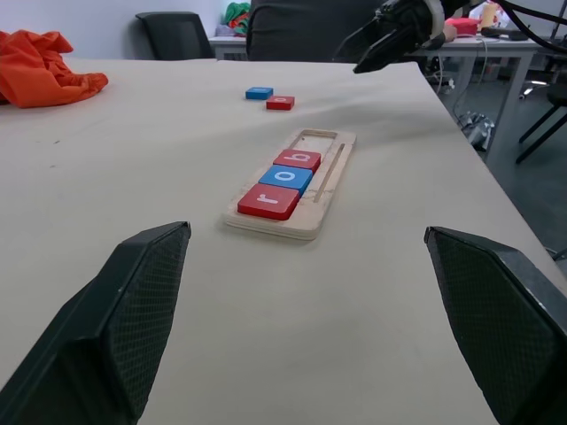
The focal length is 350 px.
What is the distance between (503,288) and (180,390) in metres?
0.089

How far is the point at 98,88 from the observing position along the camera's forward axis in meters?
0.480

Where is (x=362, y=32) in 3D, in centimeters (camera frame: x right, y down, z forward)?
(9.1, -21.0, 39.5)

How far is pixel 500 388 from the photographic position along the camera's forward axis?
6.7 cm

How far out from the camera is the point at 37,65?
41.8 centimetres

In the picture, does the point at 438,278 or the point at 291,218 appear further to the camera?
the point at 291,218

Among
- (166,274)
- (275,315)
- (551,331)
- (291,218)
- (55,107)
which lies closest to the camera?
(551,331)

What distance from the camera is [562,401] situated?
56mm

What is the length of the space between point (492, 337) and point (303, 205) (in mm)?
142

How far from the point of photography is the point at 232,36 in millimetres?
1397

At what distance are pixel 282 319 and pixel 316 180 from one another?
0.118 m

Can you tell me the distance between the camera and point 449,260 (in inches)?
3.49

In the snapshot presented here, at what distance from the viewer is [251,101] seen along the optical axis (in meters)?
0.436

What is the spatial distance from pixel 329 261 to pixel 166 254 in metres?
0.105

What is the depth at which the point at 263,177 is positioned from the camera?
228 mm

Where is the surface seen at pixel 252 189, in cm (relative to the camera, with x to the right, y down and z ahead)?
(-1.9, -1.5, 21.4)

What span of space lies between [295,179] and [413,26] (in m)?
0.238

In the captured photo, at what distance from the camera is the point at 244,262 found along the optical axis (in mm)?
173

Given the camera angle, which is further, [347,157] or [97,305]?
[347,157]

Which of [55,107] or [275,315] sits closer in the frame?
[275,315]

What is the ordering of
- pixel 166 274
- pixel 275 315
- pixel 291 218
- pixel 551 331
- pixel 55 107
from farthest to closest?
pixel 55 107, pixel 291 218, pixel 275 315, pixel 166 274, pixel 551 331

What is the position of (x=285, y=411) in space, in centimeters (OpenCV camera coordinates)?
(0.1, 5.9, 10.2)
